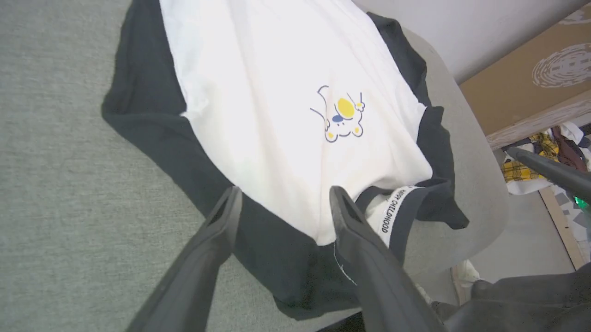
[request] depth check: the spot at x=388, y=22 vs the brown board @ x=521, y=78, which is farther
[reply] the brown board @ x=521, y=78
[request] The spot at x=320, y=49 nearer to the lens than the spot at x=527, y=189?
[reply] yes
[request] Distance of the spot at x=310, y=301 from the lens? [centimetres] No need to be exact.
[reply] 16 cm
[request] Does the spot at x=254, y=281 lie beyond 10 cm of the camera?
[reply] yes
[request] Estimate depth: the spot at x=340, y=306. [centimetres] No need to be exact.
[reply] 15 cm
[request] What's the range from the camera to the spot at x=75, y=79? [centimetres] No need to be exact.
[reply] 13 cm
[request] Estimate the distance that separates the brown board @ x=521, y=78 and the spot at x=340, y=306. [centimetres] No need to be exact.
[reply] 99 cm
